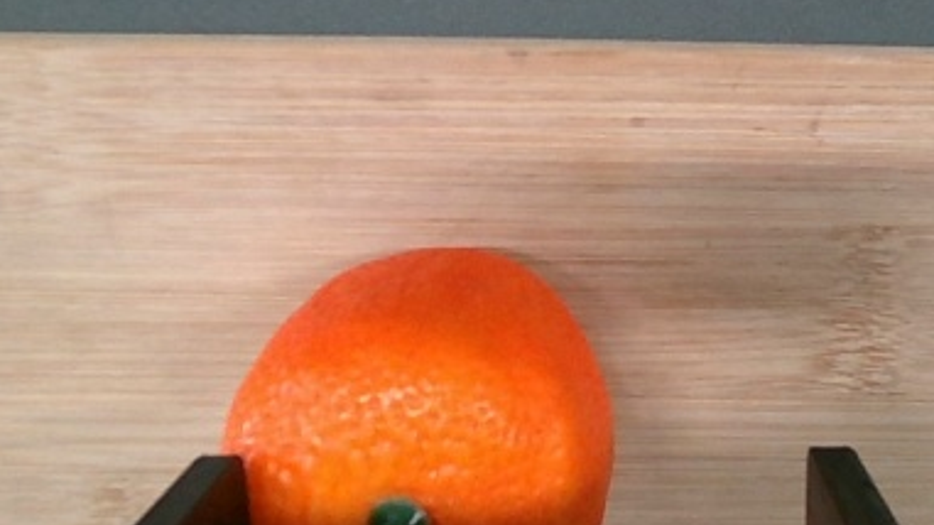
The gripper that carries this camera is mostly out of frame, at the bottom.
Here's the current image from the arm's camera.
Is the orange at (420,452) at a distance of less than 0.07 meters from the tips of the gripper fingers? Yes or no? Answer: Yes.
